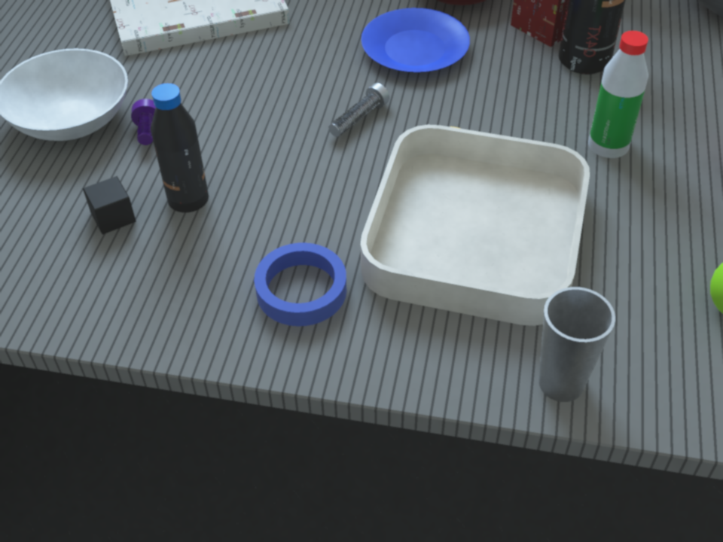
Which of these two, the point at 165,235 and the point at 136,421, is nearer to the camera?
the point at 165,235

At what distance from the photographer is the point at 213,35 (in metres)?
1.349

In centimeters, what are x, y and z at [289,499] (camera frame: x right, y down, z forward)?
(-13.7, 43.5, 177.0)

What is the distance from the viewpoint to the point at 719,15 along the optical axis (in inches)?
53.67

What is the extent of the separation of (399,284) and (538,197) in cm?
23.4

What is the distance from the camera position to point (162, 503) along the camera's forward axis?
5.802 ft

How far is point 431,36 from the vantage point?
4.406 feet

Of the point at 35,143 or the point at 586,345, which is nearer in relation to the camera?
the point at 586,345

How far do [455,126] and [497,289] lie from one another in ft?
1.055

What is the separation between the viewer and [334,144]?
47.11 inches

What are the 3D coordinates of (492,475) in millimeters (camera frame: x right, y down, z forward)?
(254, 395, 1798)

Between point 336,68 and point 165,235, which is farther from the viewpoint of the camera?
point 336,68

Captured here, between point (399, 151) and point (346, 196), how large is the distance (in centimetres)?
8.5

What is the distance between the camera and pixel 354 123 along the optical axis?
1.205 meters

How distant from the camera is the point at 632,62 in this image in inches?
42.39

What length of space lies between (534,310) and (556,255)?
0.108 meters

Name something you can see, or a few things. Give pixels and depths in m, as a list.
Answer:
- tray [475, 223]: 1.097 m
- plate [415, 40]: 1.337 m

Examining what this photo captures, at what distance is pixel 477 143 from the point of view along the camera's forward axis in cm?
114.7
